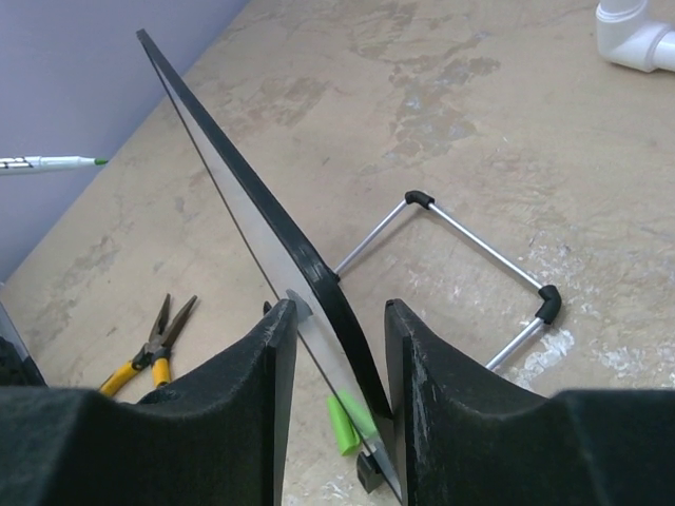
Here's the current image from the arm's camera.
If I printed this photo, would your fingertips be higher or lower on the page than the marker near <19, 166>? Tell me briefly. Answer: In the photo, the fingertips appear lower than the marker near <19, 166>.
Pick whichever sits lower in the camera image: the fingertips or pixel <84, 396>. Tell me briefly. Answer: In the camera image, pixel <84, 396> appears lower than the fingertips.
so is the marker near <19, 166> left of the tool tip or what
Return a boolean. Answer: True
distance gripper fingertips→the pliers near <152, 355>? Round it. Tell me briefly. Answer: Around 0.36 metres, I'd say.
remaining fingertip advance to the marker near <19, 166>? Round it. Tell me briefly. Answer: Roughly 0.14 metres.
